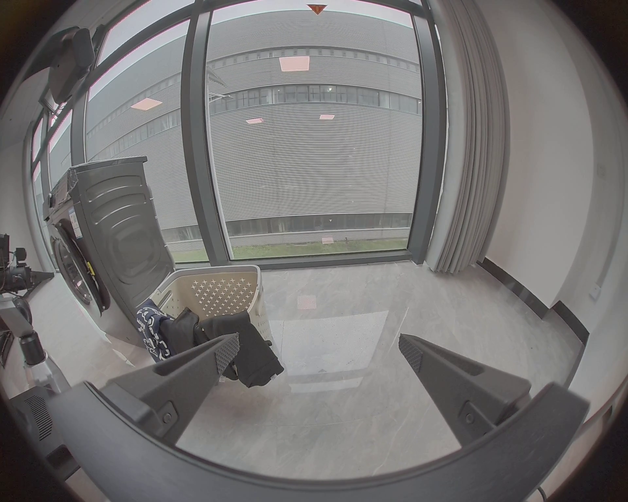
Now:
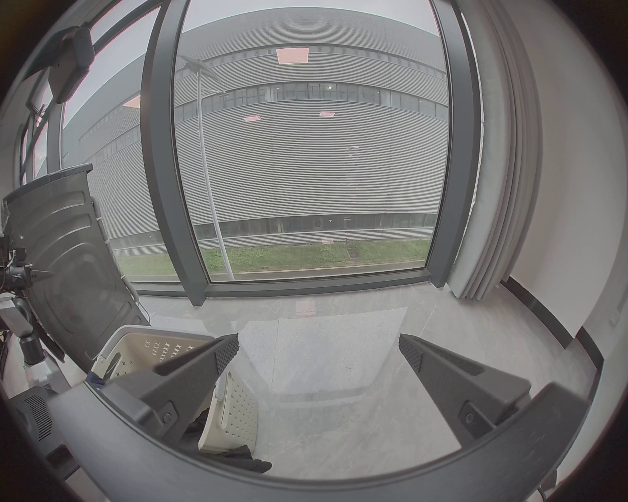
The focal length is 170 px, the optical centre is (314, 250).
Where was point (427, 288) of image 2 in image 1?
[408, 264]
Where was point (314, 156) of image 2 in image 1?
[313, 160]
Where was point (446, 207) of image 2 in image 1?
[420, 197]
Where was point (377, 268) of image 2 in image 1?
[365, 248]
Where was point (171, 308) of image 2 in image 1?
hidden
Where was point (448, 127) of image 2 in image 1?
[420, 133]
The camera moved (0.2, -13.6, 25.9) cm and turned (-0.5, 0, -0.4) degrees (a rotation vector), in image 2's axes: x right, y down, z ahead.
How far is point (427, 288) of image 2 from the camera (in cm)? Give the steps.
In image 1: (408, 264)
Lens distortion: too large to triangulate
Estimated depth ≈ 93.3 cm
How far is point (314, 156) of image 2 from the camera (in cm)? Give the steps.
In image 1: (313, 160)
Lens distortion: too large to triangulate
Estimated depth ≈ 71.3 cm
